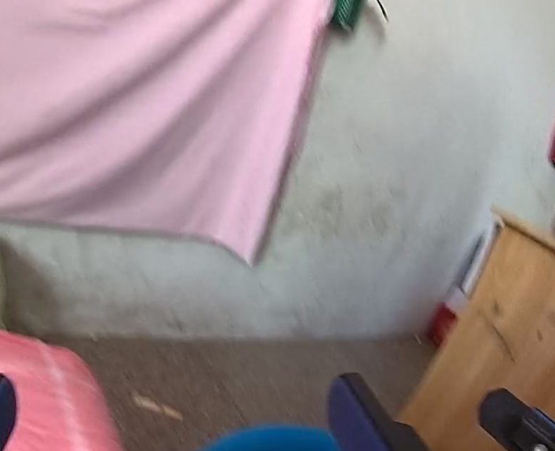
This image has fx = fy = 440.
(1) Report the depth value at the surface at (138,262).
Solution: 1130 mm
(2) The surface at (368,199) vs the surface at (58,23): is the first one farther from the camera? (Y/N)
Solution: Y
(3) Given the surface at (273,262) and the surface at (62,299), return the one closer to the camera.
Solution: The surface at (62,299)
(4) How far does the camera sit from the surface at (71,133)?
Solution: 867 mm
(5) Could you estimate how far the surface at (266,185) is from the camera?
Solution: 1130 mm
(6) For the log: distance between the surface at (71,133) and the surface at (138,262)?
Solution: 412 mm
